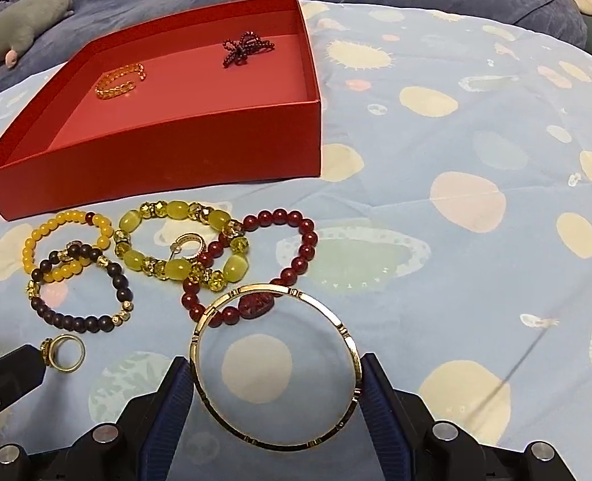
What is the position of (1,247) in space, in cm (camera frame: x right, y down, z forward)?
(-21.6, -0.1, 19.3)

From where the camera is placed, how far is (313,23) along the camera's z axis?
1.138 ft

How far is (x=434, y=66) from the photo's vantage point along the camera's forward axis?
285 mm

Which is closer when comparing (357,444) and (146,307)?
(357,444)

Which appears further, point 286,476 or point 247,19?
point 247,19

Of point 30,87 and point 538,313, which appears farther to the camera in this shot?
point 30,87

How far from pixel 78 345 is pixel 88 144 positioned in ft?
0.354

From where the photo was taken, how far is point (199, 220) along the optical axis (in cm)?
18.8

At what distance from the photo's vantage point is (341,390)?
5.09 inches

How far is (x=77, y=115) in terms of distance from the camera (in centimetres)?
28.8

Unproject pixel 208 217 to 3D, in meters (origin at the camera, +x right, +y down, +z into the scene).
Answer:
(-0.045, -0.012, 0.180)

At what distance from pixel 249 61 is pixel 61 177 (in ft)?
0.668

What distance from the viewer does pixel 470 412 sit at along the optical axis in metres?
0.117

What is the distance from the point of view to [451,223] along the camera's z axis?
0.173m

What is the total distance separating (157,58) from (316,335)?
0.357 meters

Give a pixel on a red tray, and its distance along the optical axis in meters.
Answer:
(160, 168), 0.185 meters

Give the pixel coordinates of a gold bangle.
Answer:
(274, 444)

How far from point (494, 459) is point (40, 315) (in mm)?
213

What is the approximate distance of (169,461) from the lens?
79mm
